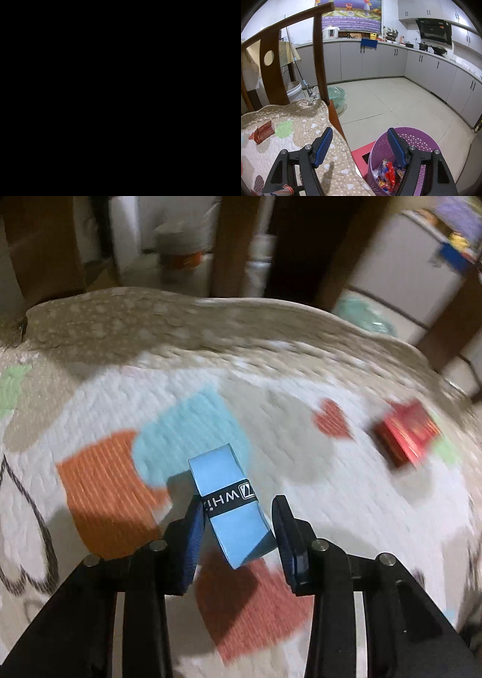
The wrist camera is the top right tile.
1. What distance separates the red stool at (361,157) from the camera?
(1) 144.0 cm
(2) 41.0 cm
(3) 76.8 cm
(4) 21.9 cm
2
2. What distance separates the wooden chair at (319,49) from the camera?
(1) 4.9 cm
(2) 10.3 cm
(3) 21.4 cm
3
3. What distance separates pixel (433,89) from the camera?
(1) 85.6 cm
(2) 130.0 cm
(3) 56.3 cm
2
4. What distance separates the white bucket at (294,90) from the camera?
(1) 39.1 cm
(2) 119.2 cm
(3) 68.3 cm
3
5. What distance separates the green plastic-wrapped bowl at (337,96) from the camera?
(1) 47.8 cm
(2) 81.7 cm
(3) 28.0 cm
2
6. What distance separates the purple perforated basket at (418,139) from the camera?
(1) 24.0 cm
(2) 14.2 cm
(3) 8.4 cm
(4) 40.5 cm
1
